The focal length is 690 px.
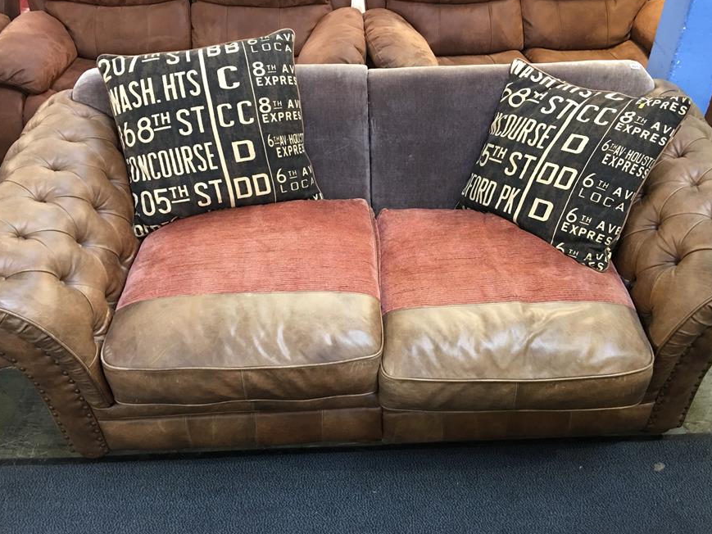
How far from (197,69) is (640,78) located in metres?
1.20

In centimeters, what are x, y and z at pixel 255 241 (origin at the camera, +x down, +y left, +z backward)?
(-7, 26, -177)

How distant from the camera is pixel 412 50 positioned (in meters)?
2.32

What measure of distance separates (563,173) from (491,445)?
731 mm

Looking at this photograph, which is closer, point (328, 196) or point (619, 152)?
point (619, 152)

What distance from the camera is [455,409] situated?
1623 millimetres

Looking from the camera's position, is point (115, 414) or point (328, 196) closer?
point (115, 414)

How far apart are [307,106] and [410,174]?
35 centimetres

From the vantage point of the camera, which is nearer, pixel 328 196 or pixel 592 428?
pixel 592 428

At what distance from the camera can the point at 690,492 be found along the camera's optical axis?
169 centimetres

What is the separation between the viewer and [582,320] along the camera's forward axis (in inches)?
61.9

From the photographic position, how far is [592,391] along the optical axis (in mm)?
1558

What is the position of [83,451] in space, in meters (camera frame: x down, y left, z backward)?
(0.46, 0.68, -1.74)

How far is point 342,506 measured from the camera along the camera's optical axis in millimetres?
1689

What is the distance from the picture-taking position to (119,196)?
6.04 feet

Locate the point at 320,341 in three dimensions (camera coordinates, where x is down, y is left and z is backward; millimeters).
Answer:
(168, 79, -1555)

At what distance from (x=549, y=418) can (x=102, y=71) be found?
56.5 inches

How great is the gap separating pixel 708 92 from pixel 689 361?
102cm

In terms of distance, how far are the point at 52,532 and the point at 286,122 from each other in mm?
1151

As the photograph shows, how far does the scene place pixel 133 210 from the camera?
189 centimetres

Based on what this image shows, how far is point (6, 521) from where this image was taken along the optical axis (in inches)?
66.0
